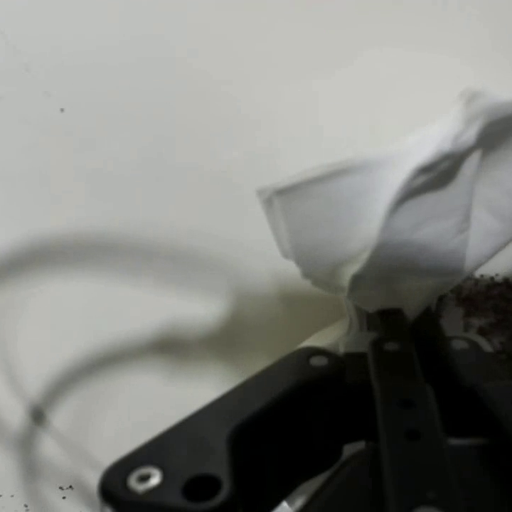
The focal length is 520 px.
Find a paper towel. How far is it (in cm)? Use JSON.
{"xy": [414, 212], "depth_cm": 13.7}
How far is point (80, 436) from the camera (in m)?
0.194
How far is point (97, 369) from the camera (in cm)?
18.0
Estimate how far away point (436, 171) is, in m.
0.132
